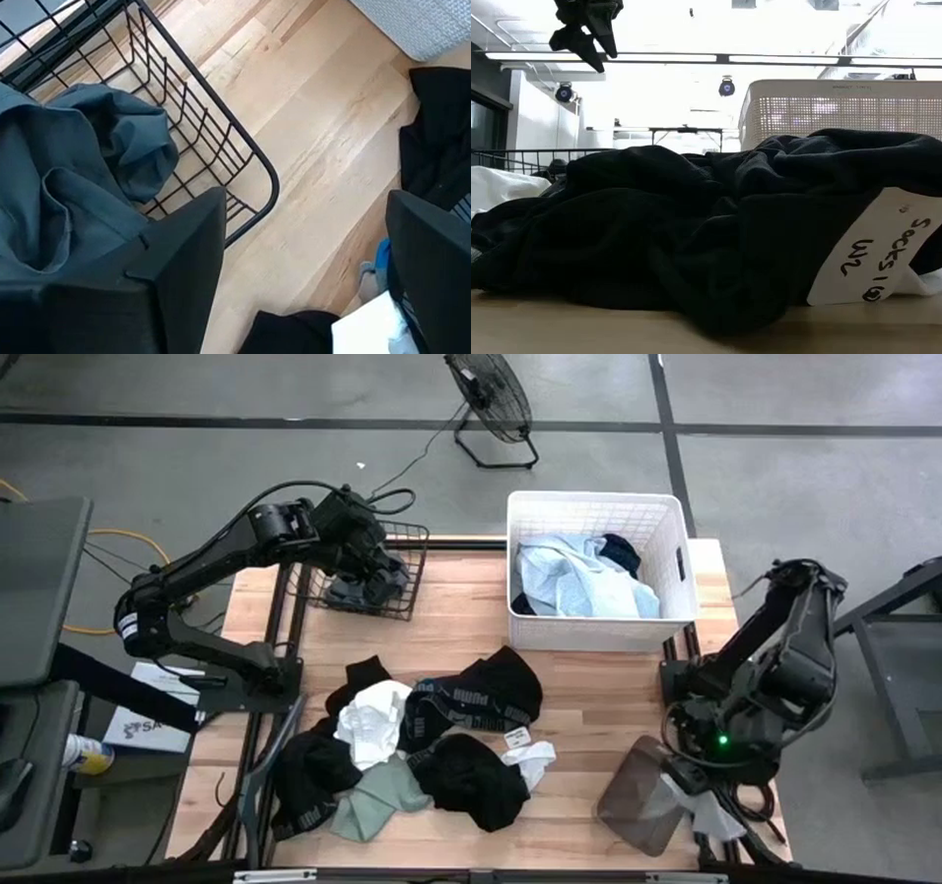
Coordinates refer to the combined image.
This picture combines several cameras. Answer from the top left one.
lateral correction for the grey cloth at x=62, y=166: left
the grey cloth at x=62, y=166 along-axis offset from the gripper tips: 5.3 in
